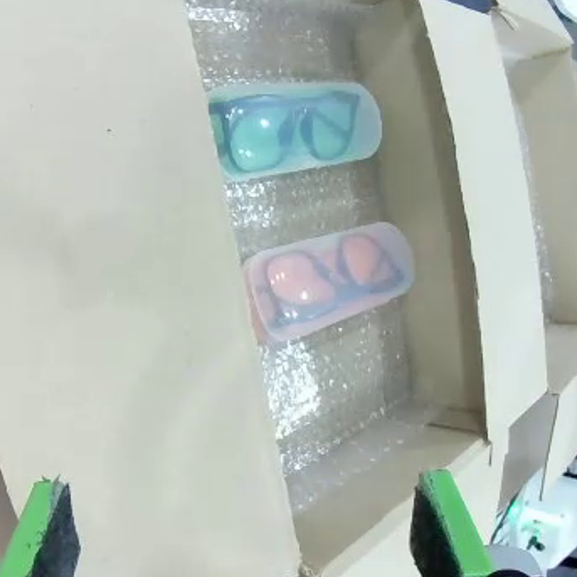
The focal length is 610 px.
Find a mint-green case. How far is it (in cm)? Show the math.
Location: (295, 130)
Endpoints: (289, 82), (303, 169)
Size in the image = sqrt((303 - 289)^2 + (169 - 82)^2) = 88 px
Actual size ≈ 5.8 cm
Distance = focal length * actual size / size in the image = 610 * 5.8 / 88 = 40.2 cm
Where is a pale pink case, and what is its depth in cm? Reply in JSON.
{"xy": [328, 281], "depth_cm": 40.0}
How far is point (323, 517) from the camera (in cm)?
36.3
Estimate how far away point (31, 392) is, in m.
0.242
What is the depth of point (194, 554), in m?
0.273
